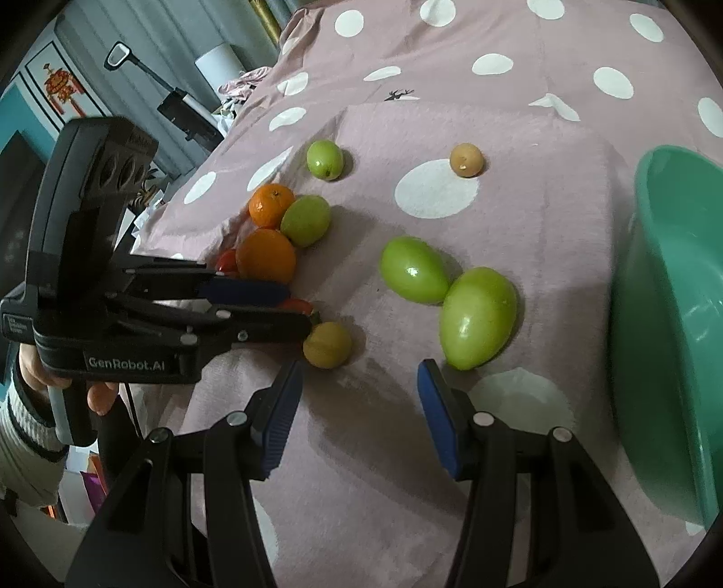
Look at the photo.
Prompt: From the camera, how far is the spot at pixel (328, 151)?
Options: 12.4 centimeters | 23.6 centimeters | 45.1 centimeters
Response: 23.6 centimeters

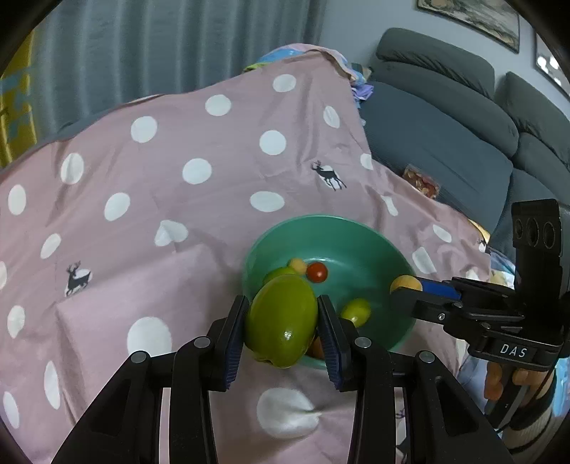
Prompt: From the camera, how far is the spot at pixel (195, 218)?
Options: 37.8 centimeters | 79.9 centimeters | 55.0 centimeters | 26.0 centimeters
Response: 37.8 centimeters

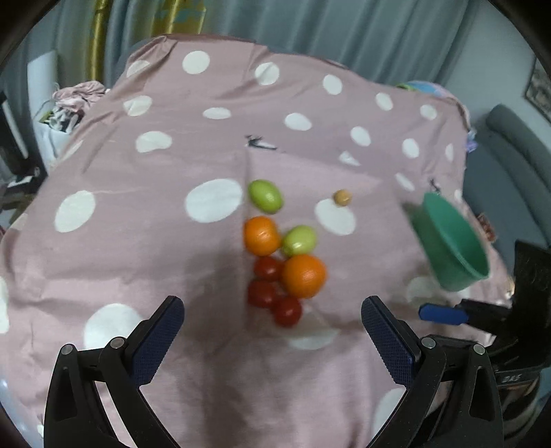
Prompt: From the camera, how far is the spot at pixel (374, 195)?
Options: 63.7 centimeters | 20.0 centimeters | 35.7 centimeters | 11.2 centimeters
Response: 35.7 centimeters

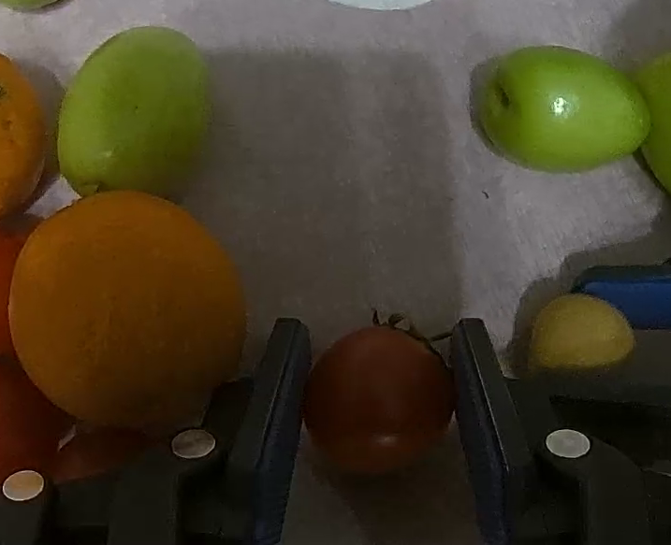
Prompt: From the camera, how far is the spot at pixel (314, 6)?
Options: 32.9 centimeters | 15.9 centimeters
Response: 15.9 centimeters

